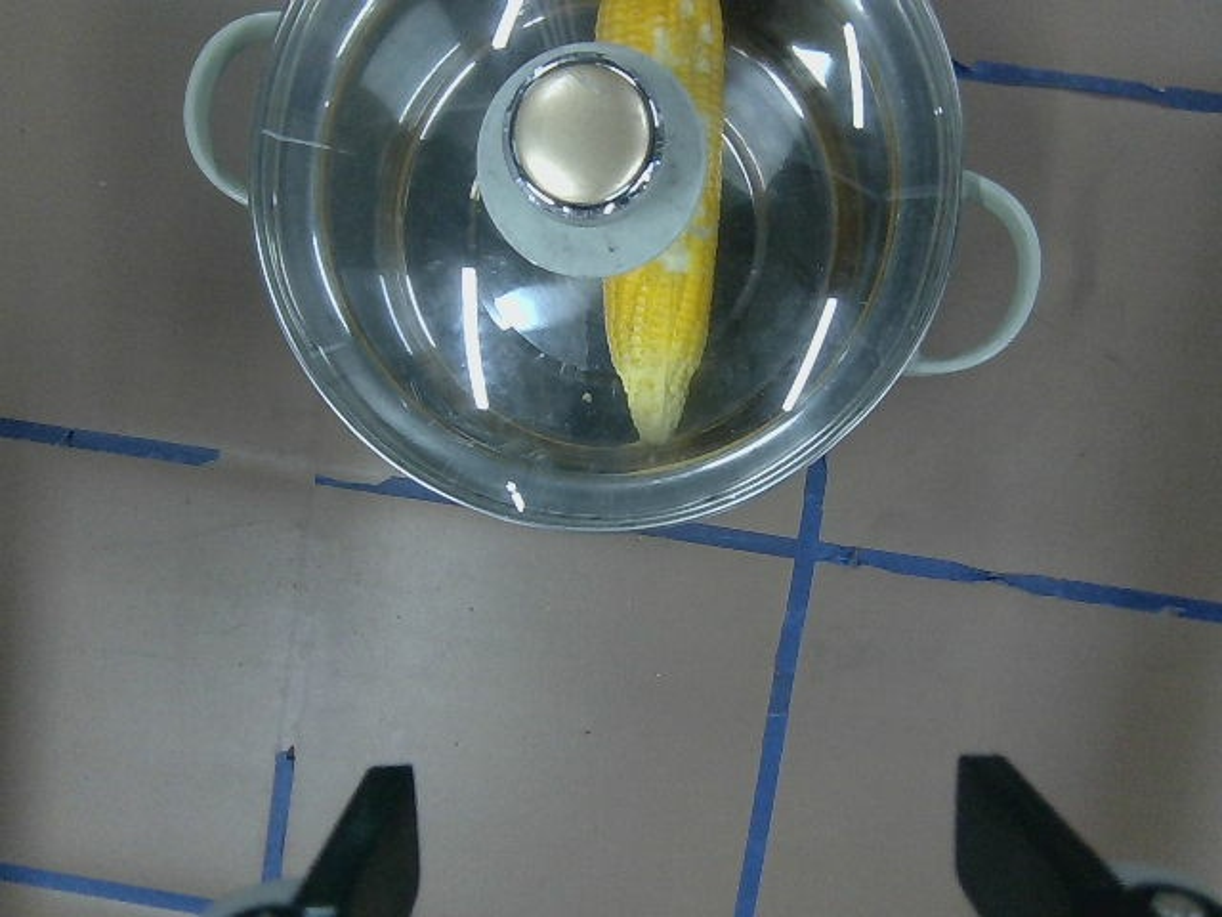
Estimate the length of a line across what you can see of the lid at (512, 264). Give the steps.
Actual size ≈ 23.2 cm
Endpoints: (264, 264), (948, 264)
Size in pixels = 948 - 264 = 684 px
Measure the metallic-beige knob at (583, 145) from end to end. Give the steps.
Actual size ≈ 3.7 cm
Endpoints: (583, 62), (583, 205)
Size in pixels = 205 - 62 = 143 px
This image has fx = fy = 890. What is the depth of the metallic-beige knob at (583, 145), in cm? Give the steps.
Depth = focal length * actual size / size in pixels = 890 * 3.7 / 143 = 23.0 cm
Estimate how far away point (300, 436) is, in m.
0.45
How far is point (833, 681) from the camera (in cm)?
43.7
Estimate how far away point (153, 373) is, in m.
0.45
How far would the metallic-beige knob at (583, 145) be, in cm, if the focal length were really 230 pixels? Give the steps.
Depth = focal length * actual size / size in pixels = 230 * 3.7 / 143 = 6.0 cm
